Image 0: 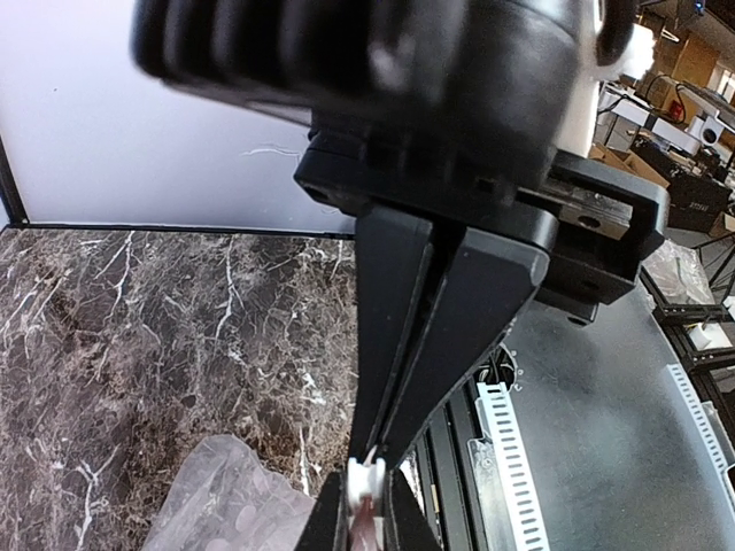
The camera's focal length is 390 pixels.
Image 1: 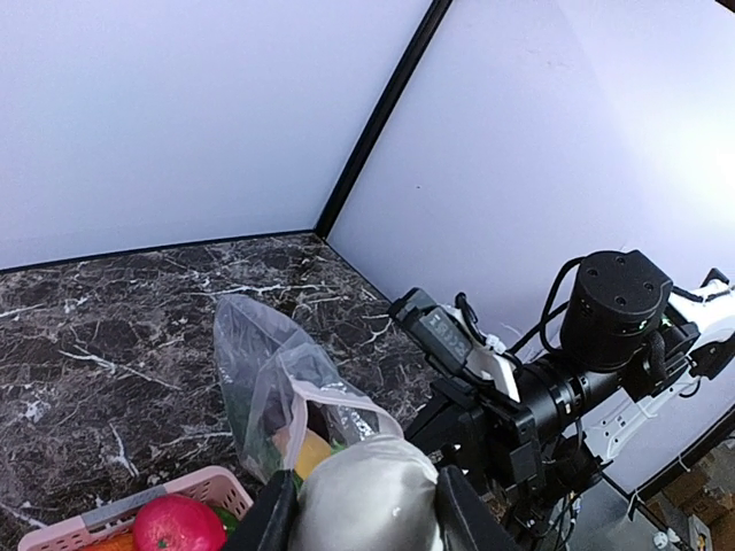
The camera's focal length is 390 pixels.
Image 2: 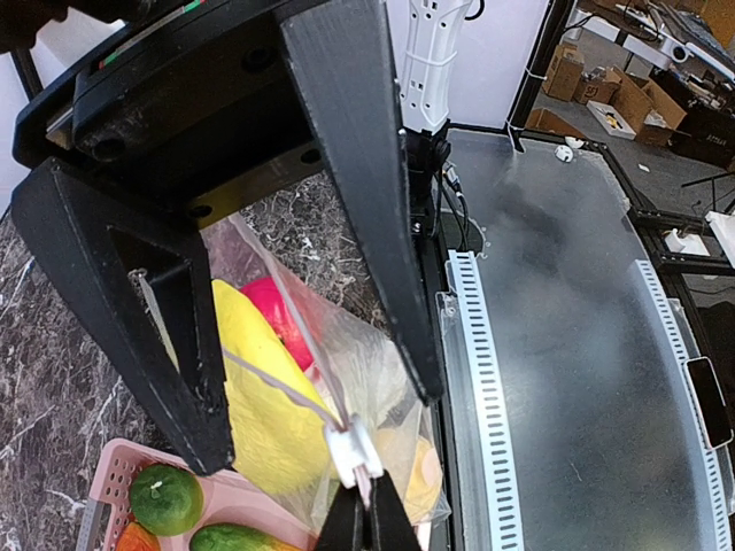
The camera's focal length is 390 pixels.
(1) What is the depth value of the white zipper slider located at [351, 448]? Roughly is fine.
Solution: Approx. 8 centimetres
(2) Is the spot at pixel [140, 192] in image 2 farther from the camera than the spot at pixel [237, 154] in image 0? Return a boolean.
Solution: False
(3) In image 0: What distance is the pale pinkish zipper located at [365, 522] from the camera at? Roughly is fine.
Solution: Approx. 8 centimetres
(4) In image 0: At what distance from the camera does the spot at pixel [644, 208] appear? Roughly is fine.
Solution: Approx. 8 centimetres
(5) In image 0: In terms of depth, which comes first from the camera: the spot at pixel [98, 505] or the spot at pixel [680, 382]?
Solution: The spot at pixel [98, 505]
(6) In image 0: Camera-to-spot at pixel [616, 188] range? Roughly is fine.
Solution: Approx. 8 centimetres
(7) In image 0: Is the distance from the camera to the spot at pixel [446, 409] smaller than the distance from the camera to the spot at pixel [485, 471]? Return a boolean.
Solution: False
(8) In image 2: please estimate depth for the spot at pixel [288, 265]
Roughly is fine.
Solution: Approx. 52 centimetres
